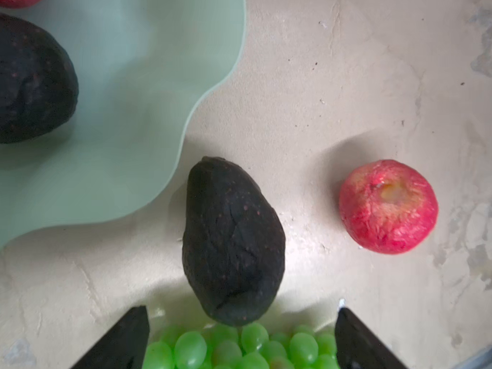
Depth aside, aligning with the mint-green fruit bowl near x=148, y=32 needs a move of 5.3 cm to the left and 9.8 cm up.
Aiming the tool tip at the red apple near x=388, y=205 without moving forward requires 9.1 cm to the right and 1.2 cm up.
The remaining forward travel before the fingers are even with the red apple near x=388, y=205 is 6.2 cm.
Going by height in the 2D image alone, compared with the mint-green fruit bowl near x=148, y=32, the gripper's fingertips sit lower.
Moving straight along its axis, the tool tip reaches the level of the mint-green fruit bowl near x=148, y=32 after 10.9 cm.
